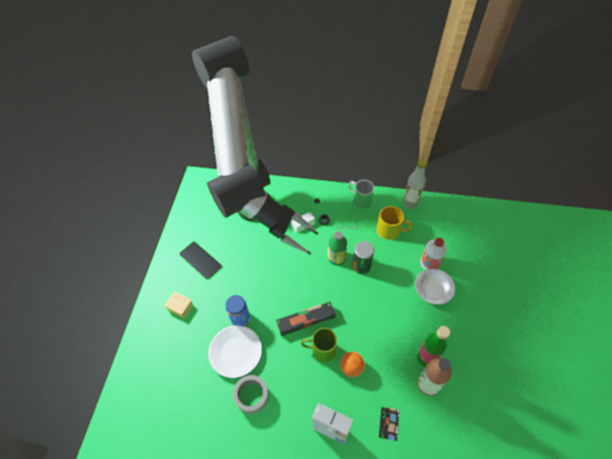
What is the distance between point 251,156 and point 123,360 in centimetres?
76.2

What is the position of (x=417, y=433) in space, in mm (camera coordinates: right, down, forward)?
(319, 584, 1289)

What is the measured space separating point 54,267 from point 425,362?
202.9cm

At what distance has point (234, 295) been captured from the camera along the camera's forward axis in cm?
140.5

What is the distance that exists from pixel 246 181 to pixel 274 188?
0.65 meters

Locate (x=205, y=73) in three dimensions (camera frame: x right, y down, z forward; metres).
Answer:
(-0.267, -0.413, 1.192)

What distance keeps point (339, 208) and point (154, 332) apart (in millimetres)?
790

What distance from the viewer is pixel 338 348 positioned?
1.43 meters

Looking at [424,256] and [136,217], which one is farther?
[136,217]

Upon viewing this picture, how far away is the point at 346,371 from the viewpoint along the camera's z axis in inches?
52.71

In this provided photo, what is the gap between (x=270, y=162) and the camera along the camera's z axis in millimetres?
2808

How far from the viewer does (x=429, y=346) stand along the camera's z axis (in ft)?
4.19

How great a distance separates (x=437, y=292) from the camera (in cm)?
152.2

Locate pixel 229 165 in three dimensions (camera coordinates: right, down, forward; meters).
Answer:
(-0.196, -0.162, 1.145)

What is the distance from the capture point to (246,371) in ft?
4.50

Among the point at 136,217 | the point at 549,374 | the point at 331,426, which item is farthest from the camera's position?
the point at 136,217

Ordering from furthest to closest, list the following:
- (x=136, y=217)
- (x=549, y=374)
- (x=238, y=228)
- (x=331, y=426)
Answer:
(x=136, y=217)
(x=238, y=228)
(x=549, y=374)
(x=331, y=426)

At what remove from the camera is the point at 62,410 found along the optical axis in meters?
2.03

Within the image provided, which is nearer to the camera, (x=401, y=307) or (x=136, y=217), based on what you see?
(x=401, y=307)

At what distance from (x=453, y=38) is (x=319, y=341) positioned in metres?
1.55

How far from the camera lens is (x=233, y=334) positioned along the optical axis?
1.45 metres

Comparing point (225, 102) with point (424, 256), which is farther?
point (424, 256)

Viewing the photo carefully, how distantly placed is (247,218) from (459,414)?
3.135 ft
